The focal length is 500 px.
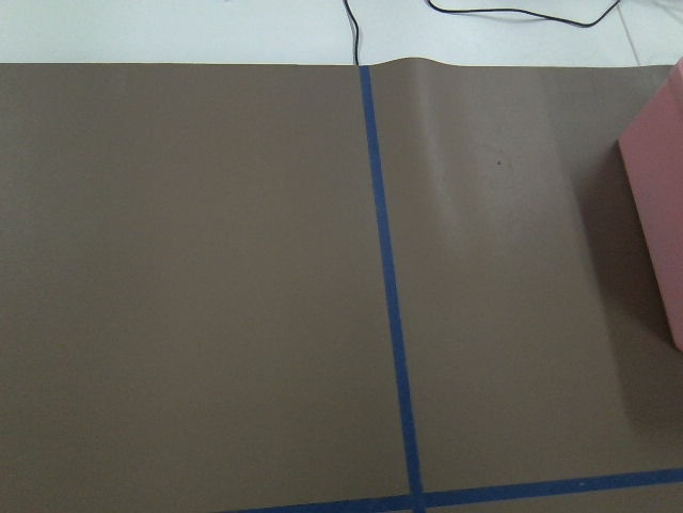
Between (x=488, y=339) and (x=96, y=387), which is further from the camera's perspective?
(x=488, y=339)

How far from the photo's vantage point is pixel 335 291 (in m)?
0.417

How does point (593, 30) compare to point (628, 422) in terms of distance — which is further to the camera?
point (593, 30)

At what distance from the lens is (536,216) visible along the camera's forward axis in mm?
458

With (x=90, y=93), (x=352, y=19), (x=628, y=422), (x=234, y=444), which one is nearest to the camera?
(x=234, y=444)

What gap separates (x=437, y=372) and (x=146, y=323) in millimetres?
235

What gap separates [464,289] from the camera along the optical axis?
1.399 feet

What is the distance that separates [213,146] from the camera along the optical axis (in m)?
0.455

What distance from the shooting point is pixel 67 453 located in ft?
1.173

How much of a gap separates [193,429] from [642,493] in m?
0.346

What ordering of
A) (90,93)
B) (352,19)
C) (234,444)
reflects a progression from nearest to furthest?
(234,444) < (90,93) < (352,19)

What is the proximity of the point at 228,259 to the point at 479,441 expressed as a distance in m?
0.249

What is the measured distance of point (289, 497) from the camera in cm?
35.9

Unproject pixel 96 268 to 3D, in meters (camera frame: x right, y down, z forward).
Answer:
(-0.201, 0.008, 0.406)

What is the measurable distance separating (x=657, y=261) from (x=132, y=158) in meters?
0.474

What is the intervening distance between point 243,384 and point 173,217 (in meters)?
0.156

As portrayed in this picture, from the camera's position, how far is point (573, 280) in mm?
437

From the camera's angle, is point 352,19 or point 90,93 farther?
point 352,19

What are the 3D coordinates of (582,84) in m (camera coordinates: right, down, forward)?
(0.251, -0.182, 0.518)

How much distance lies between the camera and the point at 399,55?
0.652m

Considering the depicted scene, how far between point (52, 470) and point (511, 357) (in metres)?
0.358

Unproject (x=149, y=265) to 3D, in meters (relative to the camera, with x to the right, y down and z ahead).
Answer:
(-0.159, 0.005, 0.411)

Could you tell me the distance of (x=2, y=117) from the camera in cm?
44.7
